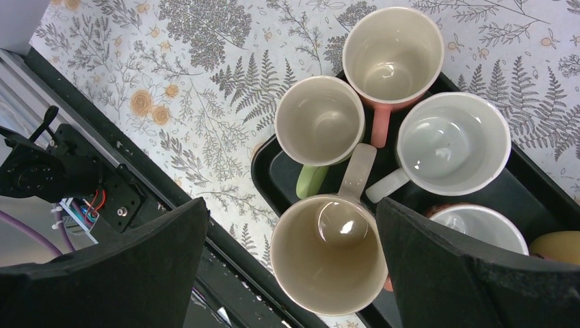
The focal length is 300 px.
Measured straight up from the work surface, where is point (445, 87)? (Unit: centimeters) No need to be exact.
roughly 2 cm

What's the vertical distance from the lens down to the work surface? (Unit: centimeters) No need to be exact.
roughly 36 cm

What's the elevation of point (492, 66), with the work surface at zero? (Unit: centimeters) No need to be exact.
roughly 0 cm

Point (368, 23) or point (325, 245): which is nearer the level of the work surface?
point (325, 245)

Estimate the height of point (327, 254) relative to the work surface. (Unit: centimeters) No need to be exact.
roughly 8 cm

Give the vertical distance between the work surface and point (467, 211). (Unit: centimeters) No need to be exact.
roughly 10 cm

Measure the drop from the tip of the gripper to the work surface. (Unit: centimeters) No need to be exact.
roughly 22 cm

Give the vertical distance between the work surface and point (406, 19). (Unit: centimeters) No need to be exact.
roughly 9 cm

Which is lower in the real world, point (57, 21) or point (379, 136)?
point (57, 21)

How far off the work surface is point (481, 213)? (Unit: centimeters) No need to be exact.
roughly 10 cm

